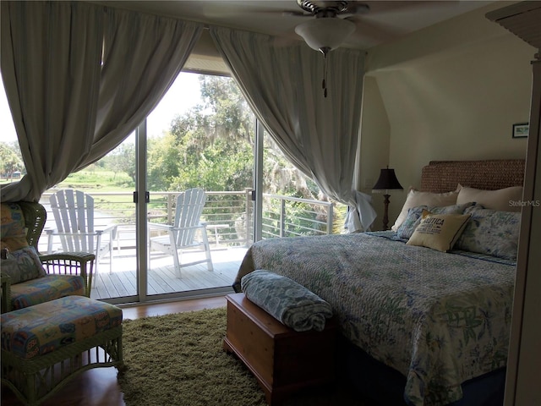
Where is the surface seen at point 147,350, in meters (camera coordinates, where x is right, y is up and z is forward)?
(-0.83, -0.99, 2.67)

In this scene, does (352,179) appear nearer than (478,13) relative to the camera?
No

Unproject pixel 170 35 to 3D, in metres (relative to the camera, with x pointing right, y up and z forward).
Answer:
(-0.86, 1.44, 3.42)

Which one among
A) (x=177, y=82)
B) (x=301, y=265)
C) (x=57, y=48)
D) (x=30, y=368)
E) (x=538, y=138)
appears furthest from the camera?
(x=177, y=82)

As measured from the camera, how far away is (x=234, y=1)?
3033mm

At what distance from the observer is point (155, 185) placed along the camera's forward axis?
3723 millimetres

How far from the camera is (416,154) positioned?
169 inches

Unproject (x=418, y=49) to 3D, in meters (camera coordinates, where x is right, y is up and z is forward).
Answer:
(1.37, 1.42, 3.67)

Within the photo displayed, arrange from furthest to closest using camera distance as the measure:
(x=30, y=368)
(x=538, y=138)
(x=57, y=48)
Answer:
1. (x=57, y=48)
2. (x=30, y=368)
3. (x=538, y=138)

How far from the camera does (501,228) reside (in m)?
2.70

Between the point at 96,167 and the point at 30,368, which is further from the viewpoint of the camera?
the point at 96,167

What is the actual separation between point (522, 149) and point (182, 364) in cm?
307

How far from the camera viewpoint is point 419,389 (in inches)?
63.5

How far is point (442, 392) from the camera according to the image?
5.40 ft

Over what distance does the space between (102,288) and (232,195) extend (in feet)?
5.06

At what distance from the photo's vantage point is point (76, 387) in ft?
7.36

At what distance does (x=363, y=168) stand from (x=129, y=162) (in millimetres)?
2539

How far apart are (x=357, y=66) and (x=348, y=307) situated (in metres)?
3.03

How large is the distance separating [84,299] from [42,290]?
0.35 metres

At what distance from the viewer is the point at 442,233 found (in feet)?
9.42

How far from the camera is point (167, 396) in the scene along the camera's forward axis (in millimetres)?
2145

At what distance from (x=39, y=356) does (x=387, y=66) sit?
381 centimetres

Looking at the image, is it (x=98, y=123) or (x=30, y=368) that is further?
(x=98, y=123)
